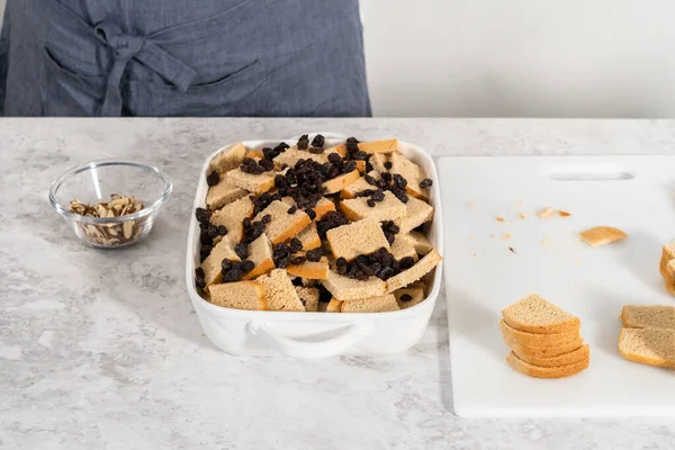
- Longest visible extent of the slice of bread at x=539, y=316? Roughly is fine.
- 0.07 metres
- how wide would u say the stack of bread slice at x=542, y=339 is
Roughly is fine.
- 0.09 metres
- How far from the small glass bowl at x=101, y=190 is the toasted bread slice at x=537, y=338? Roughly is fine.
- 0.48 metres
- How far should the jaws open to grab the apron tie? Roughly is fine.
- 0.12 metres
